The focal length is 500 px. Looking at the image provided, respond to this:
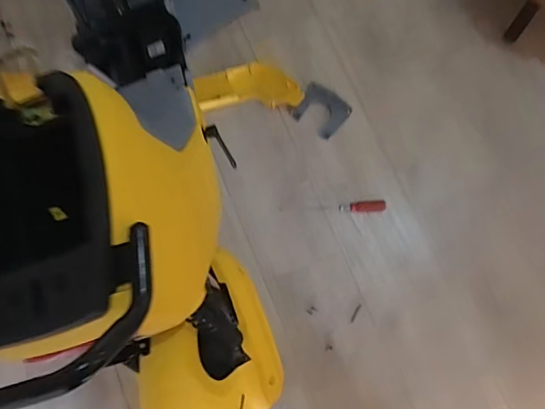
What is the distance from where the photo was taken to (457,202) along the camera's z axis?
1214 millimetres

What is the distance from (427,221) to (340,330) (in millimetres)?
340

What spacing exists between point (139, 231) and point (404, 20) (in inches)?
39.31

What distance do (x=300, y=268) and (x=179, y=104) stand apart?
0.489 m

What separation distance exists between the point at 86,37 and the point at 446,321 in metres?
1.035

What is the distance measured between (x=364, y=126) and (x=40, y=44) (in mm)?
895

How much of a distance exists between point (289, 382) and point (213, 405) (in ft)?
1.252

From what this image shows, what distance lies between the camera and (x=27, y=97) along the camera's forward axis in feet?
2.311

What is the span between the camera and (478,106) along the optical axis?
1.228 meters

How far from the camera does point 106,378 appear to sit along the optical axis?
115.5 centimetres

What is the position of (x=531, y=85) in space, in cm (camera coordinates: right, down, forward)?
(65.1, -29.8, 124.9)

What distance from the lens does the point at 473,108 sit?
1.222 metres

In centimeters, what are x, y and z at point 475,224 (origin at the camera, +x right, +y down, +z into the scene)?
(49.2, 4.9, 120.8)

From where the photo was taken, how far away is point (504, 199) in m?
1.203

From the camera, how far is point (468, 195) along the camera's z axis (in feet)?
3.991

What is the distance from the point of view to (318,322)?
1.183 meters

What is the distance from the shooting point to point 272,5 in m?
1.317

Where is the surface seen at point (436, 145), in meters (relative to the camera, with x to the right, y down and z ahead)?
(0.403, -0.144, 1.220)
